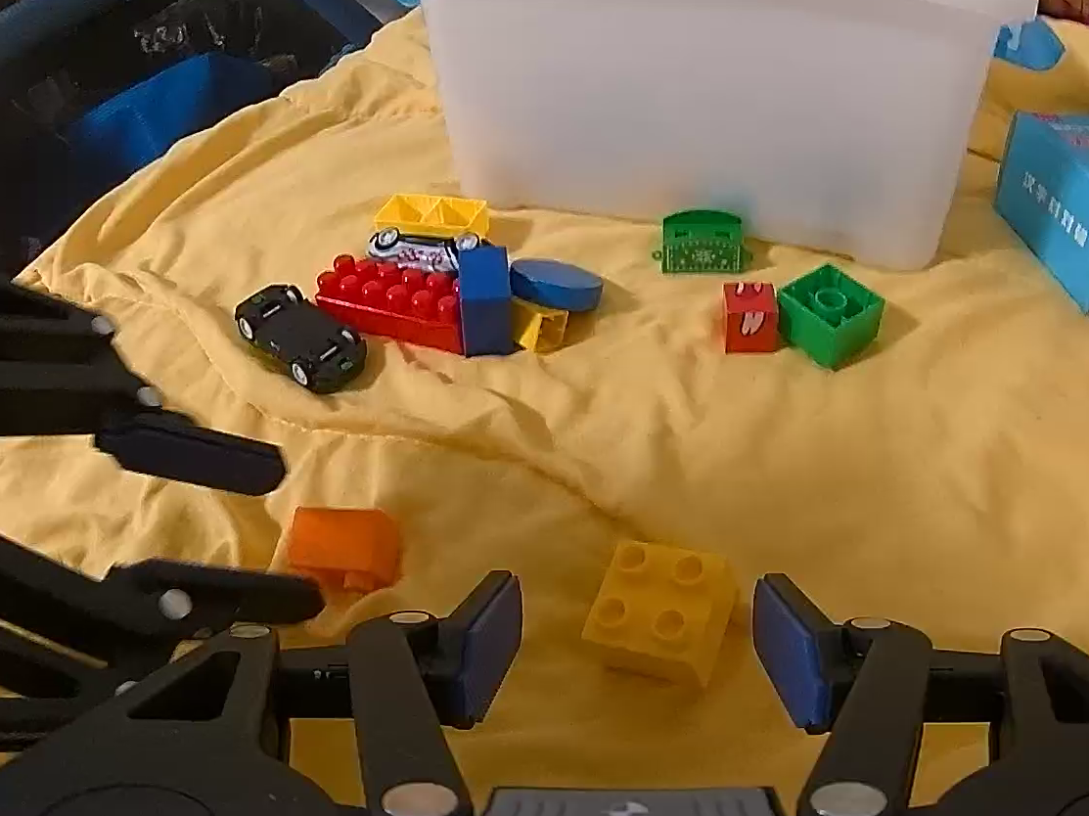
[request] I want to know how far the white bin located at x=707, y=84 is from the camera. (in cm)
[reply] 27.6 cm
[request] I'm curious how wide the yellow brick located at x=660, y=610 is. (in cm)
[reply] 3.6 cm
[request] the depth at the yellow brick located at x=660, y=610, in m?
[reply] 0.183 m
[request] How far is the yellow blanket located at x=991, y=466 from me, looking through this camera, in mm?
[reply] 234 mm
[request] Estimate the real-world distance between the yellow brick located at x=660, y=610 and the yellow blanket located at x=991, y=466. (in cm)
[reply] 13.1 cm
